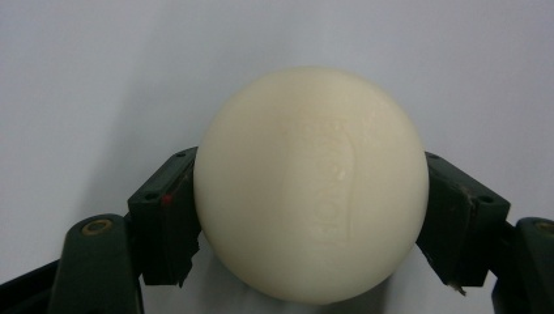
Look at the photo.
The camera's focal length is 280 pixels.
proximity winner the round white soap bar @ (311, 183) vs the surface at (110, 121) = The round white soap bar @ (311, 183)
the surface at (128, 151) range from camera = 12.4 centimeters
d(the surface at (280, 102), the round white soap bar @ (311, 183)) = 2.2 centimeters
